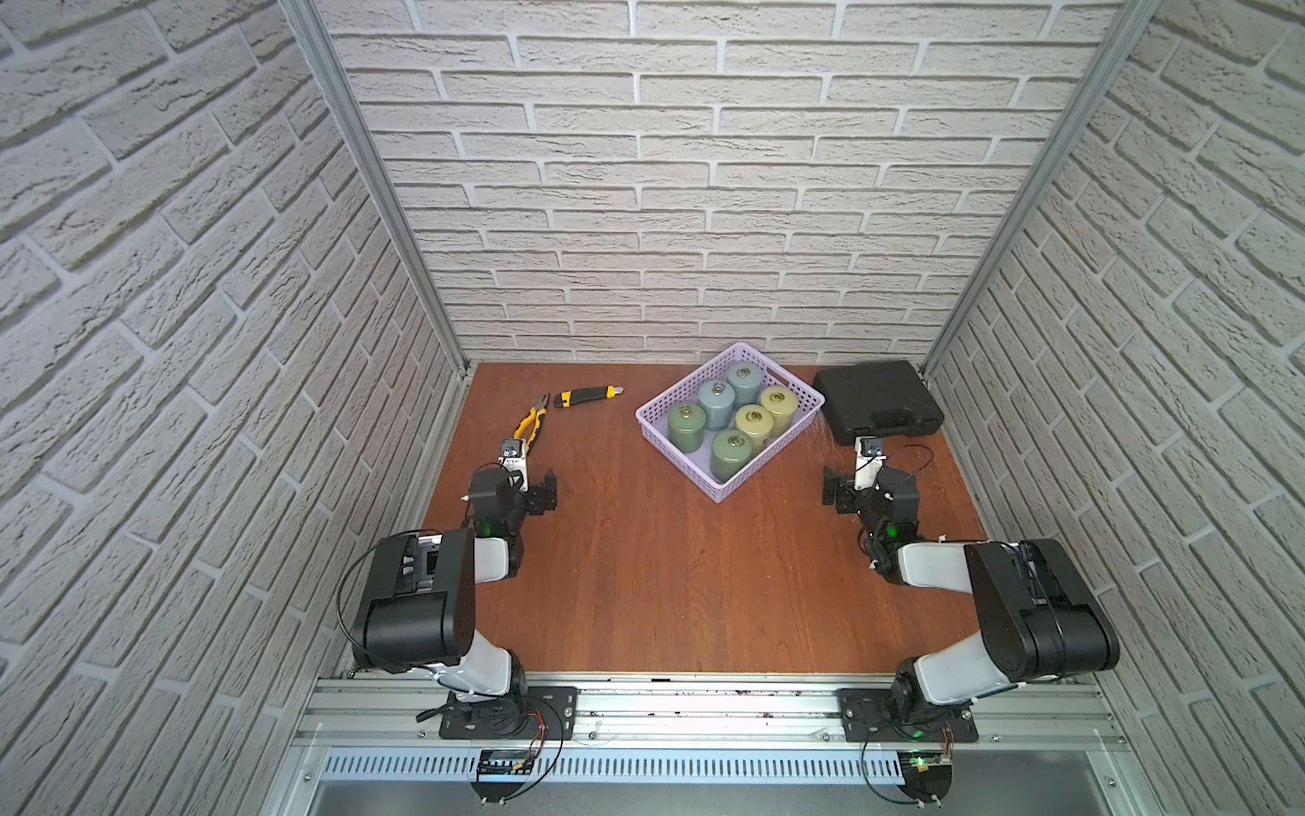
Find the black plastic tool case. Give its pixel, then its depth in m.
(872, 400), 1.097 m
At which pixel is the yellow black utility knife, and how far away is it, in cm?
(582, 394), 115.4 cm
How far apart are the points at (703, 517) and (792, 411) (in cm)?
29.5
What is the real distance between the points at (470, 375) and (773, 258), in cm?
77.2
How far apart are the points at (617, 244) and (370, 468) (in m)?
0.640
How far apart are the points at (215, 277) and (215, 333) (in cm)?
6.6
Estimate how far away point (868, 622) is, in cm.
85.0
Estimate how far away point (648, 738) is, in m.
0.745
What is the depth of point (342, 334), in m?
0.818
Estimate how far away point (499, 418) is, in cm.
112.1
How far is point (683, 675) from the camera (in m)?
0.813
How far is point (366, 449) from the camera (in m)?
0.891
